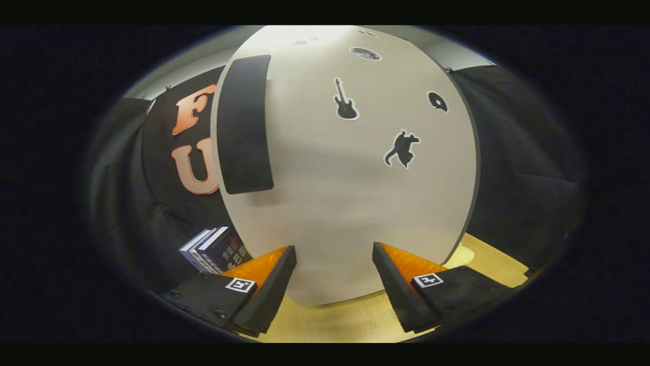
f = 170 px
Along the viewing direction, how far away is point (249, 287)?
Answer: 2.8 inches
How far off is point (202, 193) from whoever took this picture?
Answer: 28.8 inches
How far do you reckon point (411, 285) is from point (249, 287)?
Answer: 3.8 inches
Determine the additional camera distance of point (258, 272) over point (411, 285).
Answer: 1.1 inches
How far off is point (222, 295) from whoever took this picture?
Answer: 2.3 inches
Which of point (448, 281) and point (248, 273) is at the greater distance from the camera?
Answer: point (248, 273)
